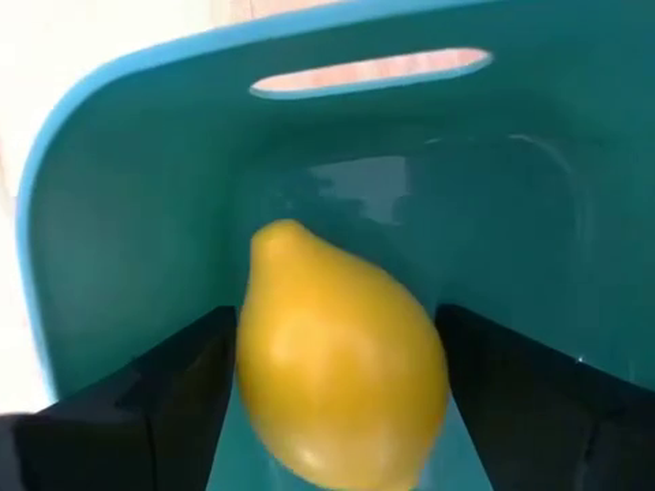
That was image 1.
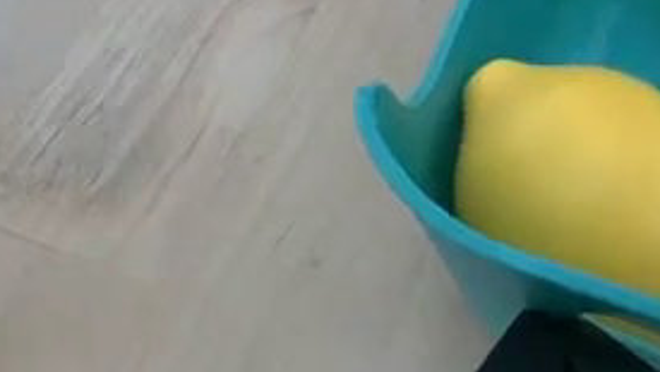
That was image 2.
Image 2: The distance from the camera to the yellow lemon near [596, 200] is 10.8 centimetres.
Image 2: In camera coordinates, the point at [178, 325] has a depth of 15.8 centimetres.
